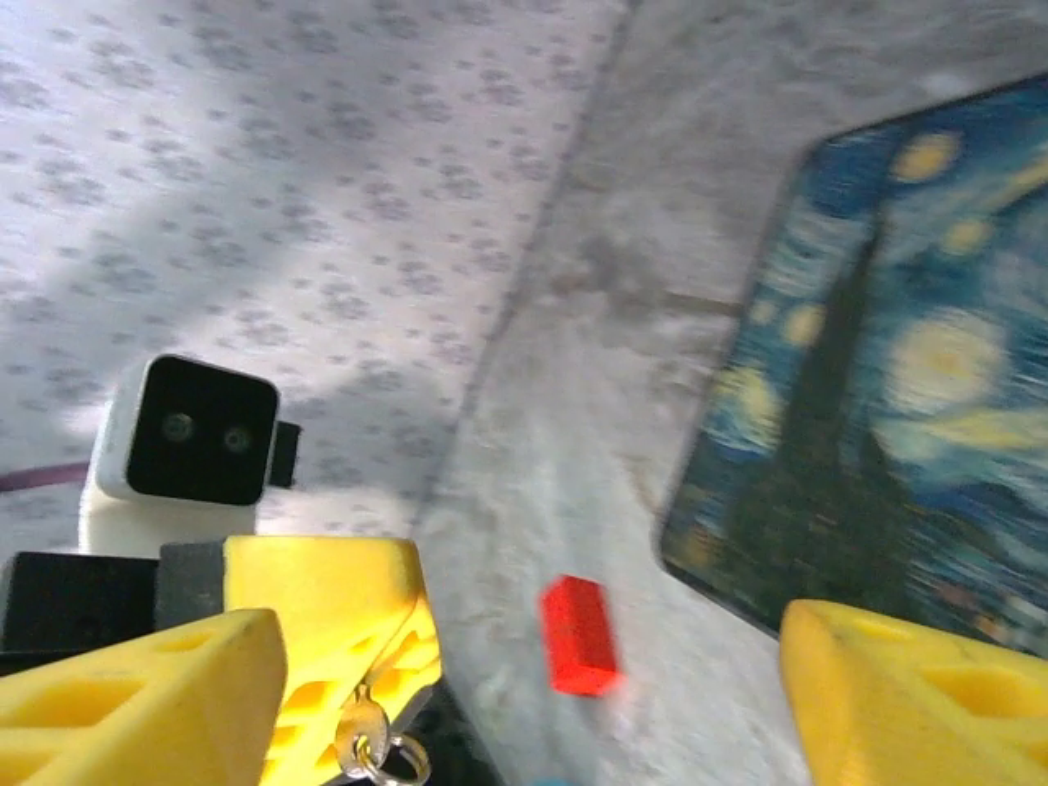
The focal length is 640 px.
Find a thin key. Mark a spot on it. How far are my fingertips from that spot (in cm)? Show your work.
Where the fingertips would meet: pixel (533, 635), depth ≈ 9.3 cm
Thin key: pixel (365, 724), depth ≈ 13.5 cm
Ahead = object depth − fingertip depth = 13.5 − 9.3 = 4.2 cm
Right of the fingertips ≈ -3.5 cm
Down from the fingertips ≈ 3.5 cm
Straight-line distance = √(ahead² + right² + down²) = √(4.2² + (-3.5)² + 3.5²) = 6.5 cm
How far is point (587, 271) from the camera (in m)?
0.576
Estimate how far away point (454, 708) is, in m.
0.497
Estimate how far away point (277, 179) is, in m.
0.638
